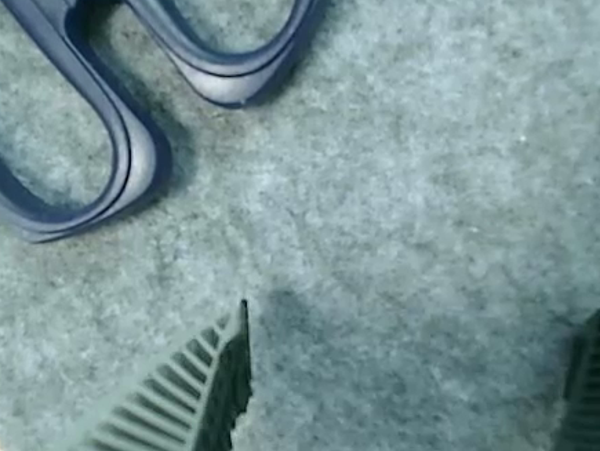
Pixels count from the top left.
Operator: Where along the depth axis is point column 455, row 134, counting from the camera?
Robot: 111 millimetres
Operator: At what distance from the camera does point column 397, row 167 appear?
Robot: 113 millimetres
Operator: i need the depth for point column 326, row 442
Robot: 124 millimetres
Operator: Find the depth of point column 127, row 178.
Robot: 110 millimetres
